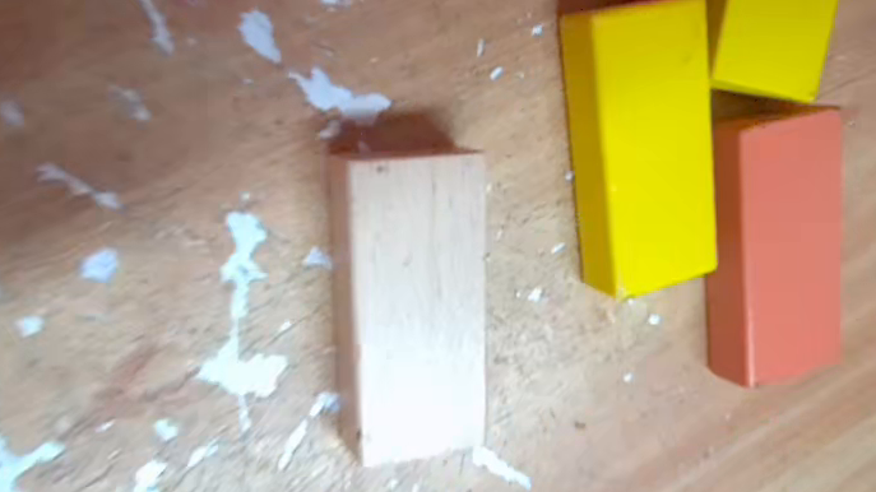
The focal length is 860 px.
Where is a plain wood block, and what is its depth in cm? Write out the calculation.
Pixel: (404, 203)
Endpoints: (407, 154), (415, 457)
Size in the image = sqrt((415 - 407)^2 + (457 - 154)^2) = 303 px
Real size: about 5.9 cm
Distance from the camera = focal length * real size / size in the image = 860 * 5.9 / 303 = 16.7 cm
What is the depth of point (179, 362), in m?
0.172
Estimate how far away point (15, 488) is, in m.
0.167
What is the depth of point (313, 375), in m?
0.184
